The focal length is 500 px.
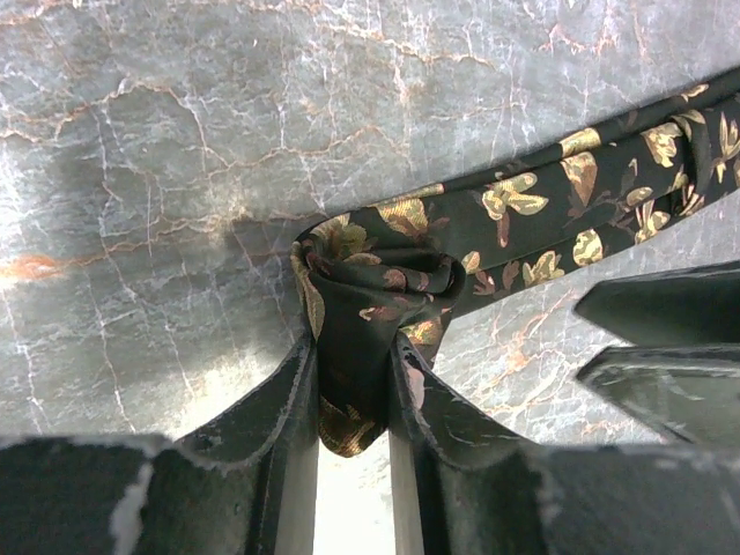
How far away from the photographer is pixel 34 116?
0.375 feet

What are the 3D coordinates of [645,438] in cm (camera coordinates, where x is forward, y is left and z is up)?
(32.1, -17.7, -10.3)

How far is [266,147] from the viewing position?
14.6 cm

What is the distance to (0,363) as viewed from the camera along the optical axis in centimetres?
12.2

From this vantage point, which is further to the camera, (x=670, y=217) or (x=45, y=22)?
(x=670, y=217)

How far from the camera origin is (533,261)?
0.684ft

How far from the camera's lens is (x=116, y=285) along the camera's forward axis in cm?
13.2

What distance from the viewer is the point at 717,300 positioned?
14.3 centimetres

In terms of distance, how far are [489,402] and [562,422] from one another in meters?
0.063

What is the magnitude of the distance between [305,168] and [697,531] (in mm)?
139

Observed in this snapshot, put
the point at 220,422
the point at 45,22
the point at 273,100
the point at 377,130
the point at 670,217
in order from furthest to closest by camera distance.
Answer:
the point at 670,217, the point at 377,130, the point at 273,100, the point at 45,22, the point at 220,422

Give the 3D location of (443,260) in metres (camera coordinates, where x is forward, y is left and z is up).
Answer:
(0.155, -0.022, 0.005)

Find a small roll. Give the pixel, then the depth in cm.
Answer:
(371,272), 12.6 cm

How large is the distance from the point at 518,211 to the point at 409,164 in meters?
0.048

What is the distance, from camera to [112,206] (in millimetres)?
128

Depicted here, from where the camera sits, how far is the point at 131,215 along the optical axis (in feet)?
0.428

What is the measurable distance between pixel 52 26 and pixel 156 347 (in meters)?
0.084

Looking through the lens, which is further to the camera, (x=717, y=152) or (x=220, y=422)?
(x=717, y=152)
